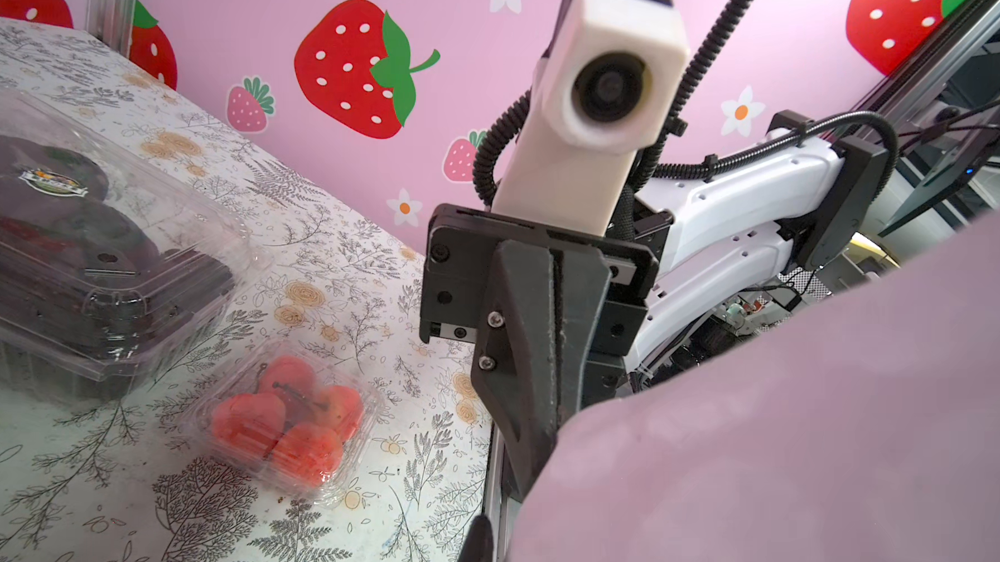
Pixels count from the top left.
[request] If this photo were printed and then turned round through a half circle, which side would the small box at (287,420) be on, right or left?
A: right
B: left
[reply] A
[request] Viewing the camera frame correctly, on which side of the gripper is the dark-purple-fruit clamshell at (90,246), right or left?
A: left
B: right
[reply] A
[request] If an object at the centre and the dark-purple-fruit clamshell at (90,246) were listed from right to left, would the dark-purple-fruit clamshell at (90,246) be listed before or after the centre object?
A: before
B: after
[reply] B
